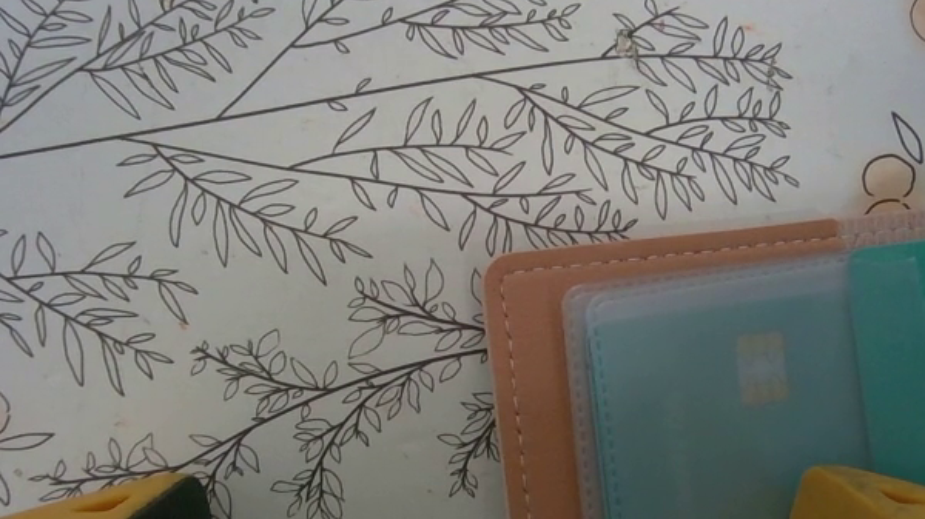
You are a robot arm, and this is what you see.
Prompt: Alignment to the teal card located at (919, 291), two components please: lateral and vertical.
(1) right by 64 mm; up by 30 mm
(2) left by 64 mm; down by 30 mm
(3) right by 64 mm; down by 30 mm
(4) left by 64 mm; up by 30 mm
Response: (1) right by 64 mm; up by 30 mm

Prompt: Checking: how far is the teal card located at (919, 291) from my camera right now?
(1) 31 mm
(2) 158 mm
(3) 53 mm
(4) 92 mm
Response: (4) 92 mm

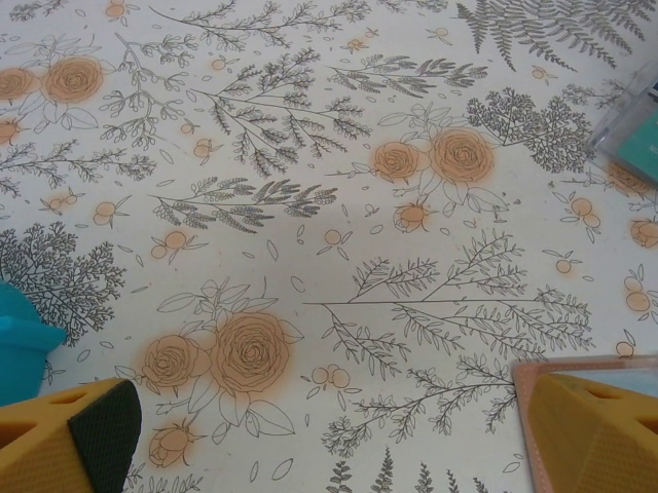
Prompt: Alignment to the teal card located at (638, 149), two components please: lateral and vertical.
(1) left by 184 mm; down by 22 mm
(2) right by 184 mm; up by 22 mm
(3) left by 184 mm; up by 22 mm
(4) right by 184 mm; down by 22 mm
Response: (2) right by 184 mm; up by 22 mm

Prompt: Checking: how far is the teal card located at (638, 149) from my camera right now?
(1) 131 mm
(2) 436 mm
(3) 795 mm
(4) 239 mm
Response: (4) 239 mm

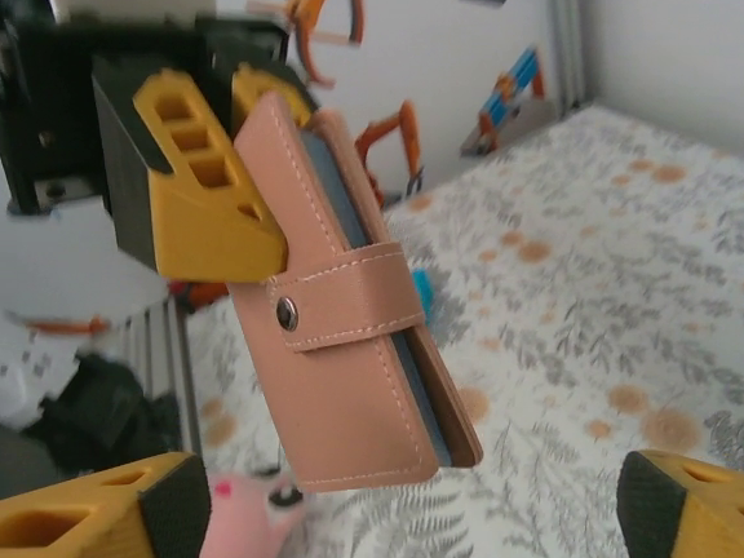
Prompt: Alignment to the big red plush toy located at (256, 509), two components please: lateral and vertical.
(1) right by 119 mm; down by 248 mm
(2) right by 119 mm; up by 248 mm
(3) left by 119 mm; down by 248 mm
(4) left by 119 mm; up by 248 mm
Response: (3) left by 119 mm; down by 248 mm

Prompt: Checking: how far is the big red plush toy located at (256, 509) from my camera right now?
(1) 2529 mm
(2) 1352 mm
(3) 386 mm
(4) 723 mm
Response: (3) 386 mm

